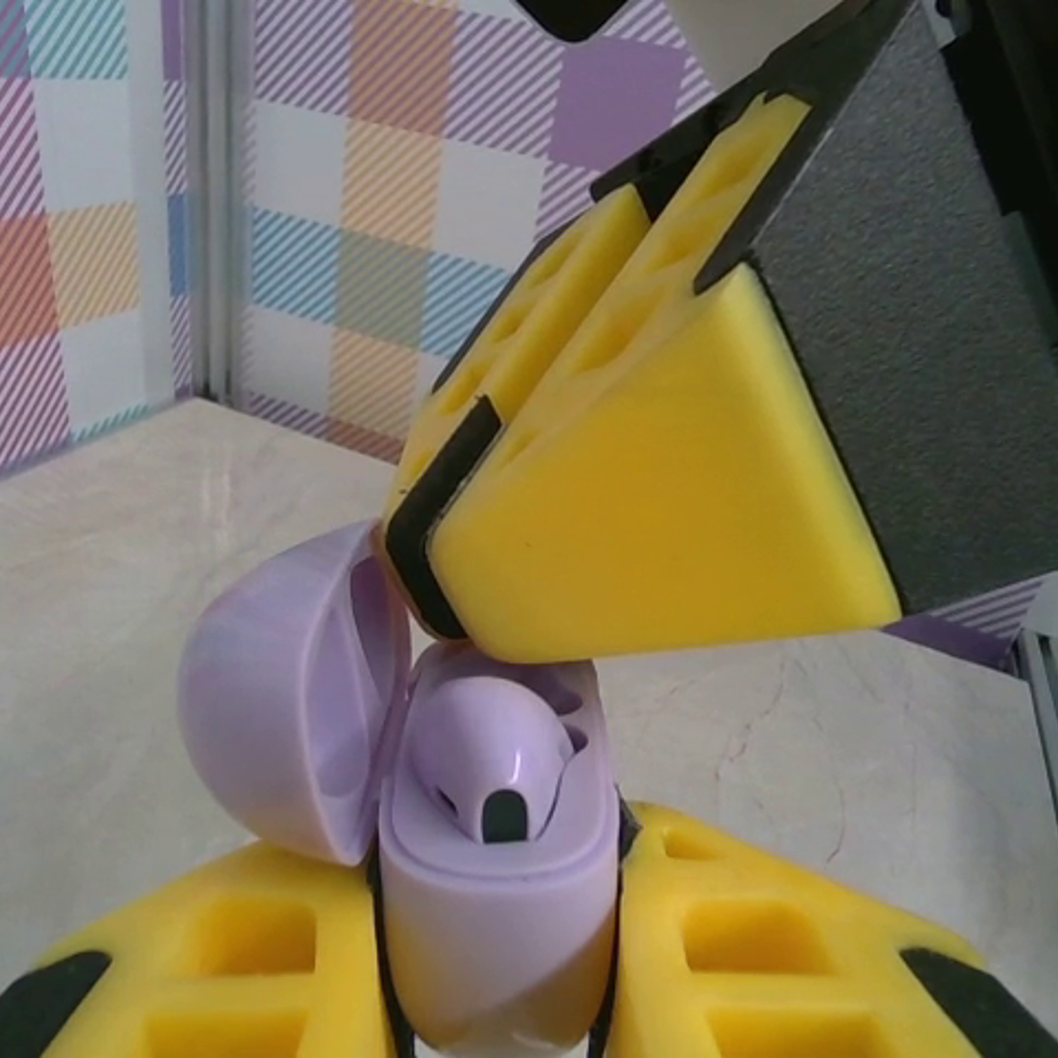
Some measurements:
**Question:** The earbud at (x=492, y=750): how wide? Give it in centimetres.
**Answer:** 1.3 cm.

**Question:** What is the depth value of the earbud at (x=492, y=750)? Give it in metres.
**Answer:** 0.067 m.

